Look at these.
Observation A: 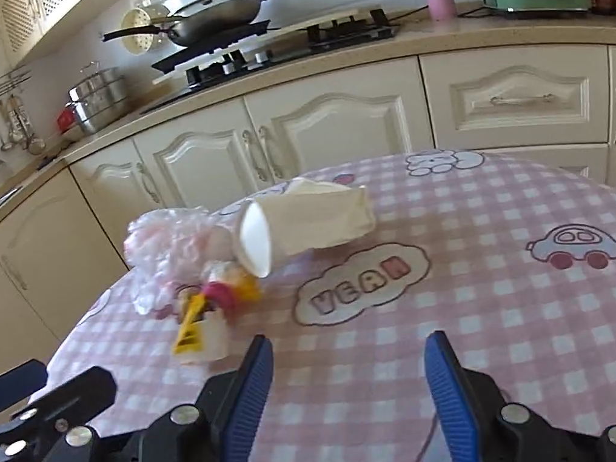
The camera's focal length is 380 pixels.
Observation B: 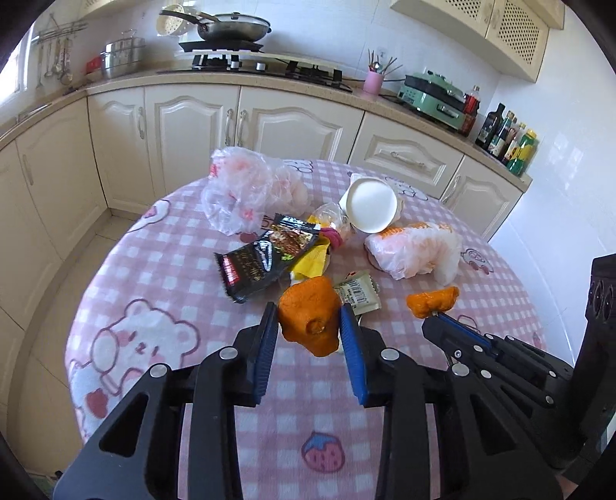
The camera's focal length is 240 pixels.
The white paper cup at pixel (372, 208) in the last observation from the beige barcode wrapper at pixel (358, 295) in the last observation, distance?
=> Best guess: 0.087 metres.
